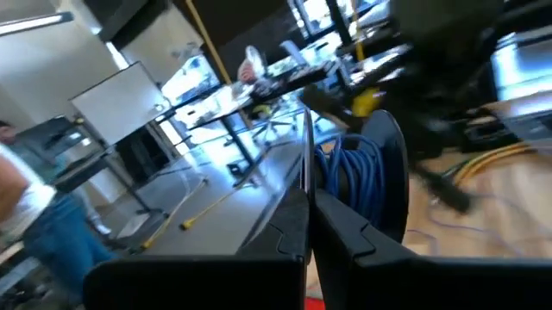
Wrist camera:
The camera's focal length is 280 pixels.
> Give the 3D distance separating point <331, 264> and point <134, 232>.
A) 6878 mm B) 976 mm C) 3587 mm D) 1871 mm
C)
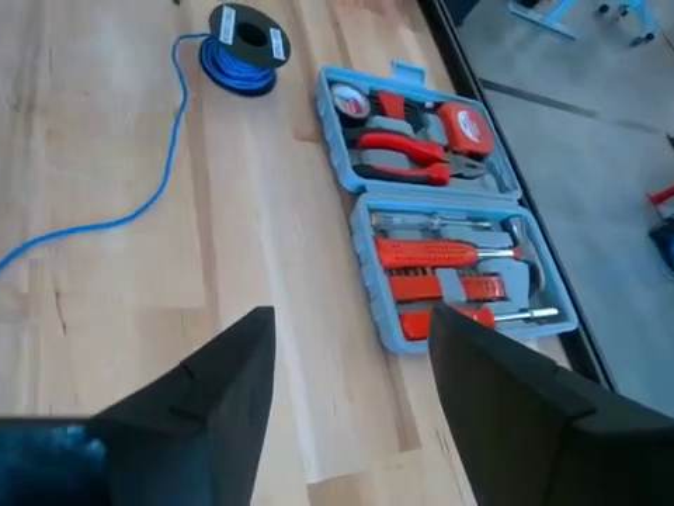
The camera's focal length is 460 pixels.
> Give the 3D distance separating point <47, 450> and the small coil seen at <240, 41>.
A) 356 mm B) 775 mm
A)
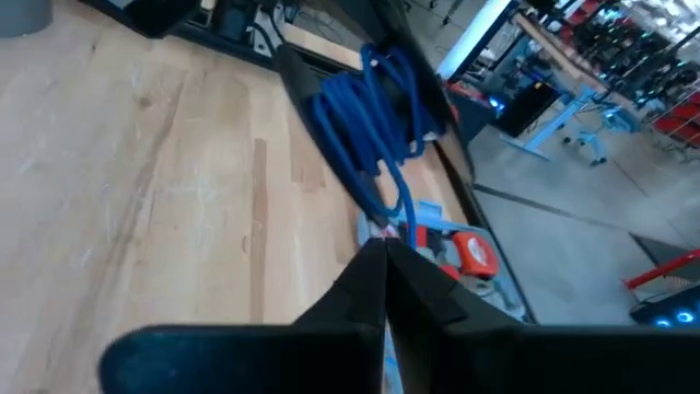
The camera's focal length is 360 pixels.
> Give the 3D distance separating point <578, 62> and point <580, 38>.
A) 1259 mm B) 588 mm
B)
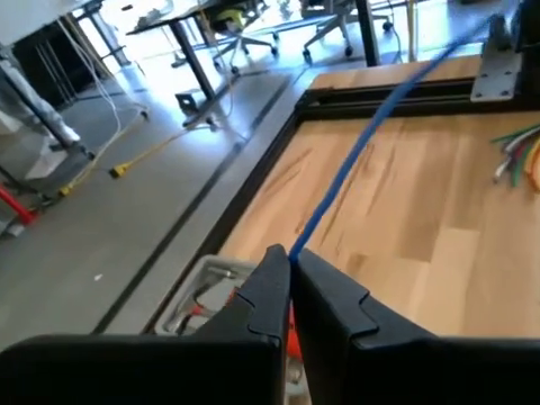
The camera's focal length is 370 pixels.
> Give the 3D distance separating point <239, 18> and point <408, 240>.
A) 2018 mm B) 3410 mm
B)
